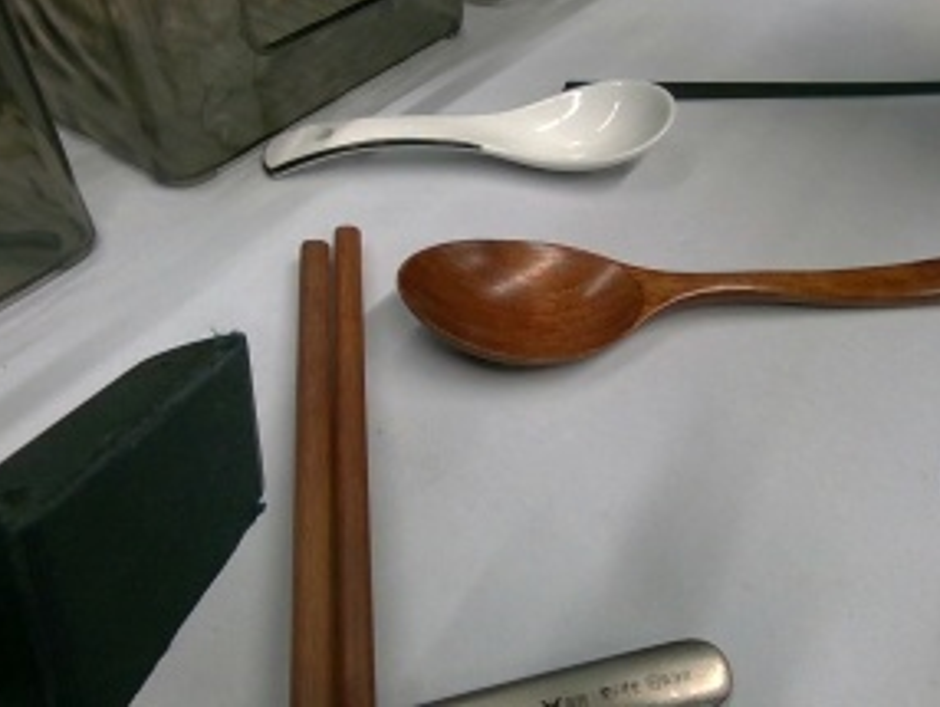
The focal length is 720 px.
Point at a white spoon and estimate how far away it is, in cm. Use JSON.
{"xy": [583, 129], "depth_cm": 24.7}
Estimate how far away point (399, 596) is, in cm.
14.4
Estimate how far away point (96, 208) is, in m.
0.20
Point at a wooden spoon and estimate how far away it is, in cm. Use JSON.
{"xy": [530, 304], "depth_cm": 18.4}
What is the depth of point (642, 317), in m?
0.19
